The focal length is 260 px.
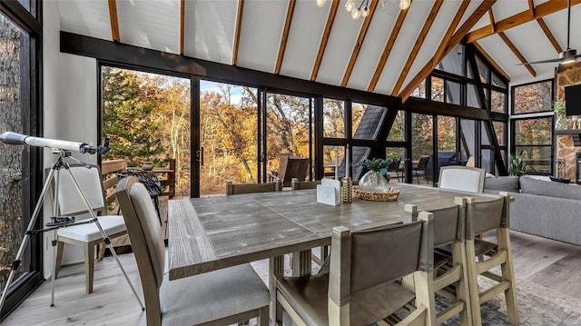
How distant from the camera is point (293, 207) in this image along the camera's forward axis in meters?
1.66

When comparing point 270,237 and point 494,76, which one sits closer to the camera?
point 270,237

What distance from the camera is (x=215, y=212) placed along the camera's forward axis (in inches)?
59.6

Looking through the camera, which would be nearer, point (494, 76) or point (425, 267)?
point (425, 267)

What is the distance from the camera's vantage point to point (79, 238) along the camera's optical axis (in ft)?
6.84

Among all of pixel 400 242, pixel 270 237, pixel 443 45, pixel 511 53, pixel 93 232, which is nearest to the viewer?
pixel 400 242

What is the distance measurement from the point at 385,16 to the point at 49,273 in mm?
5355

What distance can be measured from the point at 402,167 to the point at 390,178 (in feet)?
1.29

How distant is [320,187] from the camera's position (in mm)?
1808

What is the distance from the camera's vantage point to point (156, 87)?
3473 millimetres

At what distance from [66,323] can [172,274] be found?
1.64 meters

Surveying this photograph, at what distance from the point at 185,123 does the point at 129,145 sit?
0.78m

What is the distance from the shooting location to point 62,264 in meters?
2.62

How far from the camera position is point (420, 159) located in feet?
19.9

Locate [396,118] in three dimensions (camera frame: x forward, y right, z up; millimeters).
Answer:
(5586, 2309, 971)

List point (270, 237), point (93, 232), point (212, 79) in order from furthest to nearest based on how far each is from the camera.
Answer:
1. point (212, 79)
2. point (93, 232)
3. point (270, 237)

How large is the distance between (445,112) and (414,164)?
5.38 ft

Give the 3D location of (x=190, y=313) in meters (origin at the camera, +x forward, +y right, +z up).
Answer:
(1.07, -0.42, -0.63)

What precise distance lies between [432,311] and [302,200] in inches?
40.2

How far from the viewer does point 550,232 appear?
2.81m

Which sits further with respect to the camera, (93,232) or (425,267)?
(93,232)

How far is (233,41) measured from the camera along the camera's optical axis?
3465mm

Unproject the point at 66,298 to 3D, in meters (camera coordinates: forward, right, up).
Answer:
(2.04, -1.79, -1.08)
